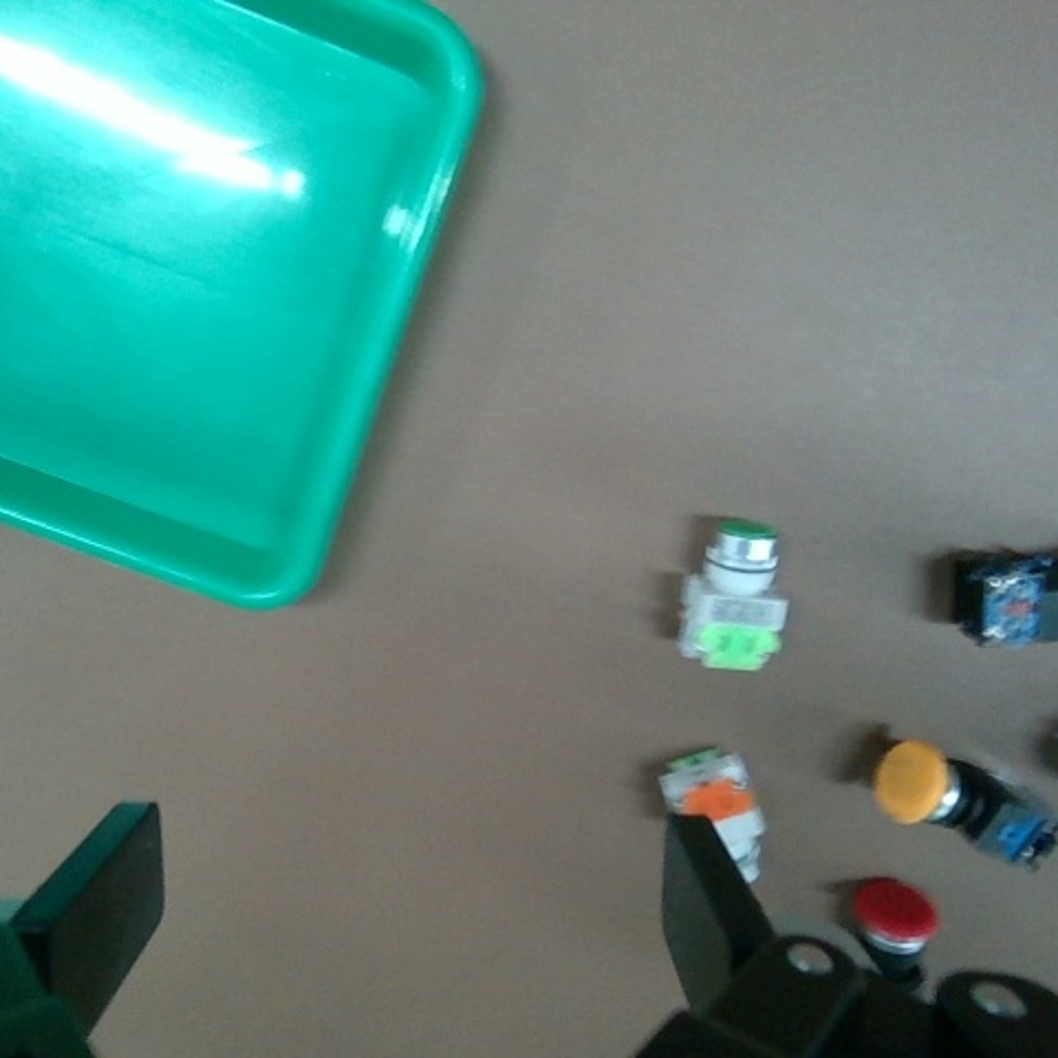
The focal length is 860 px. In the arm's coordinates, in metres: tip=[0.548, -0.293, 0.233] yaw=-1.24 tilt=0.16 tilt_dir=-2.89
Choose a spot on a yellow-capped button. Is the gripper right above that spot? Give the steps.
Yellow-capped button: at (913, 772)
Spot straight below the gripper: (451, 548)
Gap right in the picture ≈ 0.216 m
Gap up in the picture ≈ -0.108 m
Picture right, in the arm's axes = (cos(yaw), sin(yaw)) = (cos(-1.24), sin(-1.24)) = (0.325, -0.946)
Picture up, in the arm's axes = (-sin(yaw), cos(yaw)) = (0.946, 0.325)
Move = gap right * picture right + gap up * picture up = 0.216 * (0.325, -0.946) + (-0.108) * (0.946, 0.325) = (-0.032, -0.239) m
Target = tip + move = (0.548, -0.293) + (-0.032, -0.239) = (0.516, -0.532) m
Distance to move = sqrt((-0.032)^2 + (-0.239)^2) = 0.241 m
Lined up (within 0.02 m)? 0.241 >= 0.02, so no
